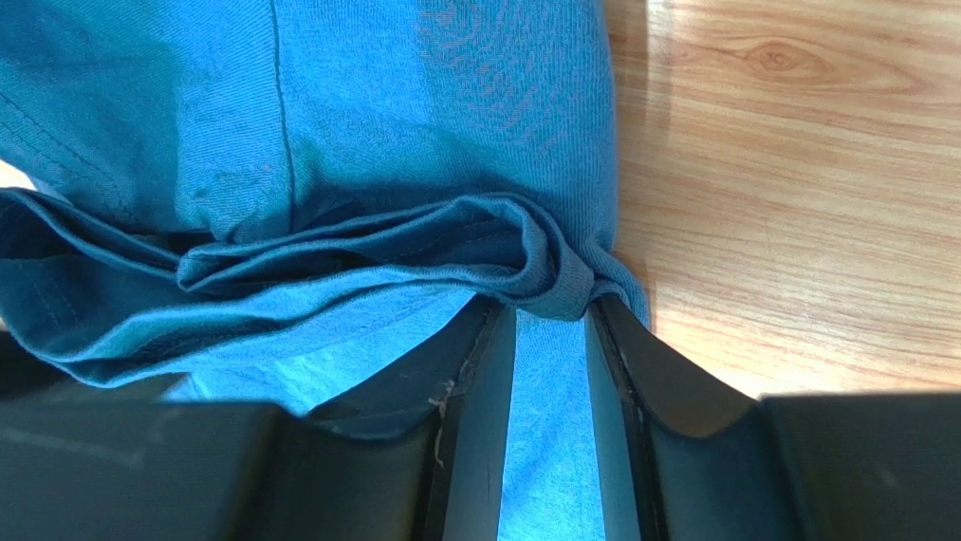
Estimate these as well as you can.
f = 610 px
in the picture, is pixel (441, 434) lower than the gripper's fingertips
Yes
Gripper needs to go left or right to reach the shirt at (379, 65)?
Left
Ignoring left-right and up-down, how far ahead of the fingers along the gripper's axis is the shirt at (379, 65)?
24 millimetres
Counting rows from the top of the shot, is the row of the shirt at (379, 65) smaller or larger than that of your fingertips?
Smaller
